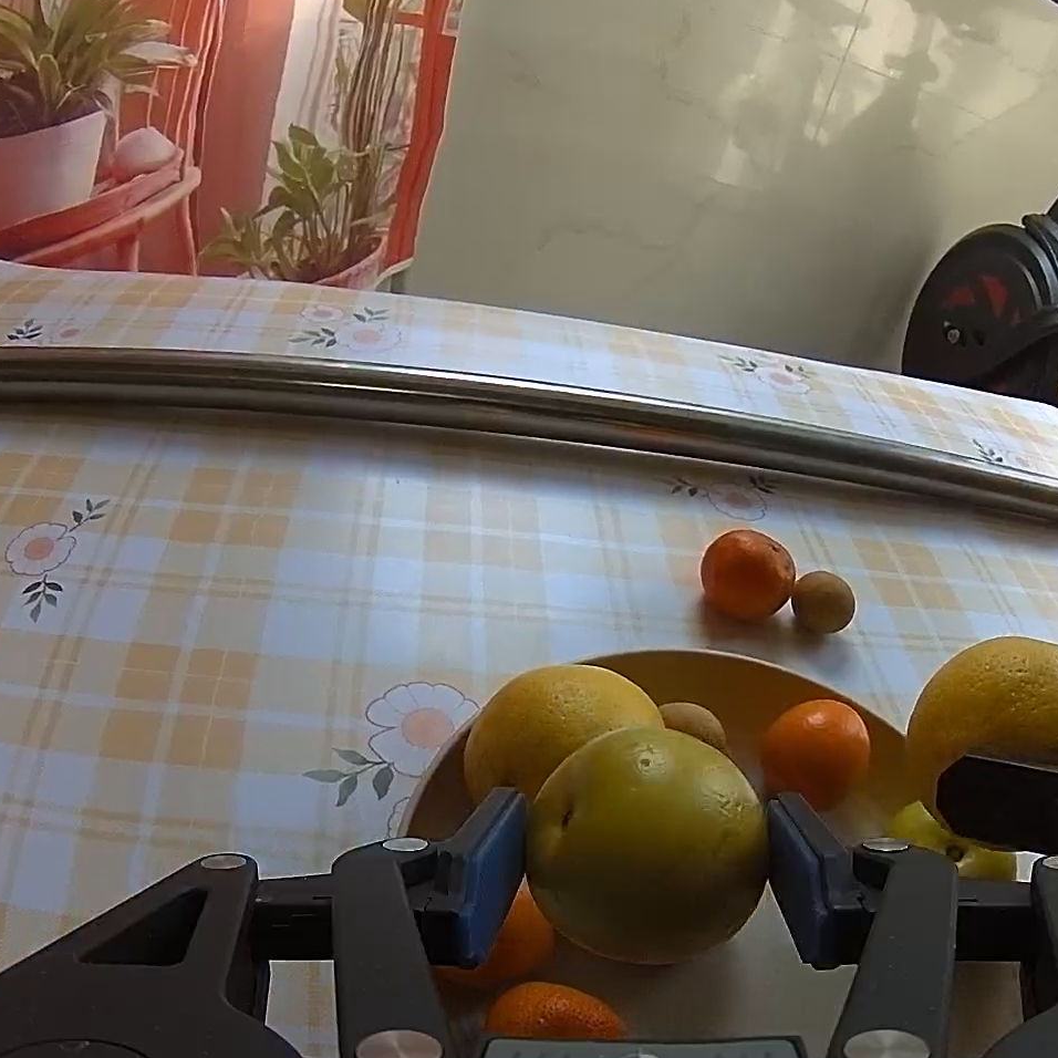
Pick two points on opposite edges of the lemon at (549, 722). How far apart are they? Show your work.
True size ≈ 4.9 cm
Endpoints: (464, 772), (625, 678)
Apparent size = √((625 - 464)² + (772 - 678)²) = 186 px
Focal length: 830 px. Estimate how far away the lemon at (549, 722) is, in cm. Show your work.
Depth = focal length · true size / apparent size = 830 · 4.9 / 186 = 21.9 cm
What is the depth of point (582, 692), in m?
0.212
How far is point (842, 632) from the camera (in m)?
0.353
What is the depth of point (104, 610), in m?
0.252
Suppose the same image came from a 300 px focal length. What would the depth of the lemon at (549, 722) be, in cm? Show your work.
Depth = focal length · true size / apparent size = 300 · 4.9 / 186 = 7.9 cm
